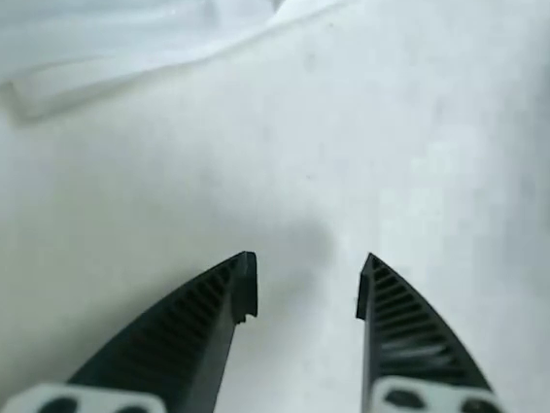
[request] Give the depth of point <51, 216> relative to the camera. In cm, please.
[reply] 14
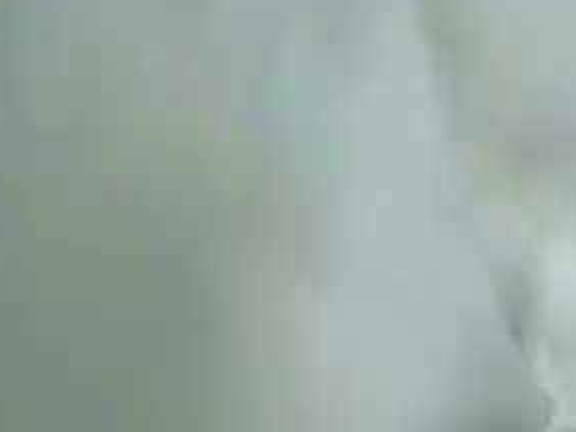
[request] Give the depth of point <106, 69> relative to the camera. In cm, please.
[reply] 14
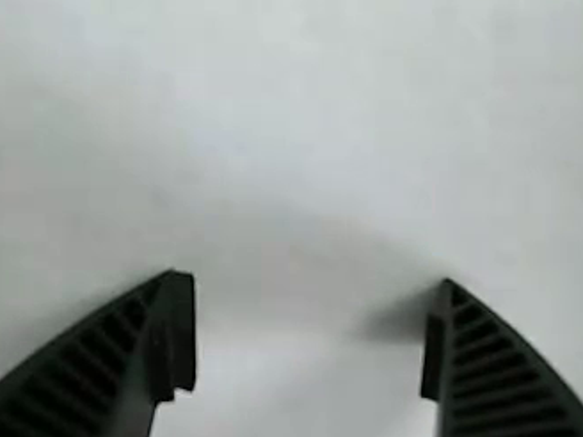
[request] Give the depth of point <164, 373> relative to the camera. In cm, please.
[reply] 12
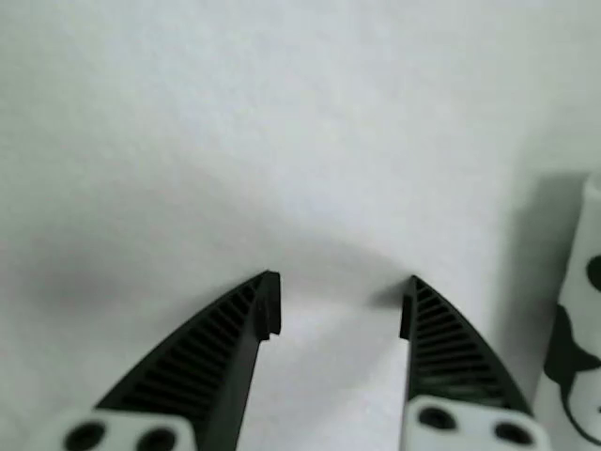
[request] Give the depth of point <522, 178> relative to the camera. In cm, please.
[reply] 13
